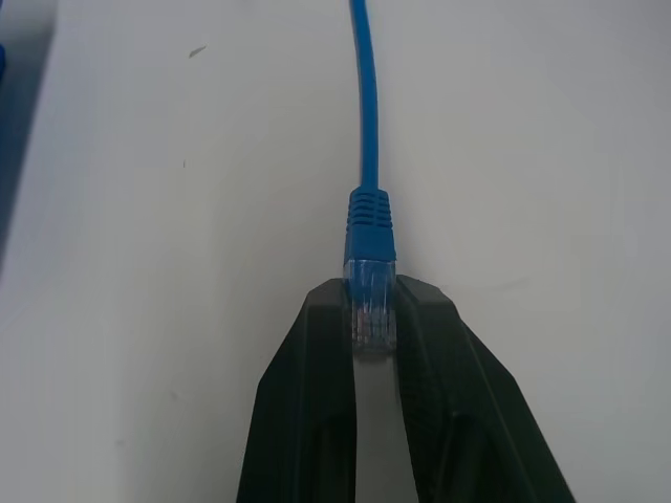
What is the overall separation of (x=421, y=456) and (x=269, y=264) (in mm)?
63

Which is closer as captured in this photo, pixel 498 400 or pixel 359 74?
pixel 498 400

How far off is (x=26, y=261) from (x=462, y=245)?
135 millimetres

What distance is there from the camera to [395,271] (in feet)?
0.343

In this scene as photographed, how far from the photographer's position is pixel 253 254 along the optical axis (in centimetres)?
11.6

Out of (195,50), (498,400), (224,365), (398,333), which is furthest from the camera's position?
(195,50)

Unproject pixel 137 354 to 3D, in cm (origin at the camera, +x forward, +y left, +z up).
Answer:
(11.2, 5.4, -2.8)

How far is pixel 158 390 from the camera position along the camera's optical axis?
0.107m

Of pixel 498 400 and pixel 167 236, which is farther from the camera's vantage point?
pixel 167 236

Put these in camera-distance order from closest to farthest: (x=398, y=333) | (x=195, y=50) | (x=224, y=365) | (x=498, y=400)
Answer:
1. (x=498, y=400)
2. (x=398, y=333)
3. (x=224, y=365)
4. (x=195, y=50)

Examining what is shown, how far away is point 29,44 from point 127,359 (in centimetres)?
14.5

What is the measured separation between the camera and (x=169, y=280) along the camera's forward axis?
0.119m

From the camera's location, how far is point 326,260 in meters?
0.109

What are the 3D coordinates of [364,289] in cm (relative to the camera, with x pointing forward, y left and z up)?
(9.4, -0.6, -0.8)

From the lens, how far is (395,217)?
0.110 meters

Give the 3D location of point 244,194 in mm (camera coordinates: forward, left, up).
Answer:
(123, 27, 17)

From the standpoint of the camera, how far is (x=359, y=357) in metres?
0.097

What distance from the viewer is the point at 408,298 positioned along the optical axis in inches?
3.18

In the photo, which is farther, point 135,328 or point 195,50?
point 195,50

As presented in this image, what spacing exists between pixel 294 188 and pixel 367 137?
0.025 m

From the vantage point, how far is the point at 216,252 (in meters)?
0.118
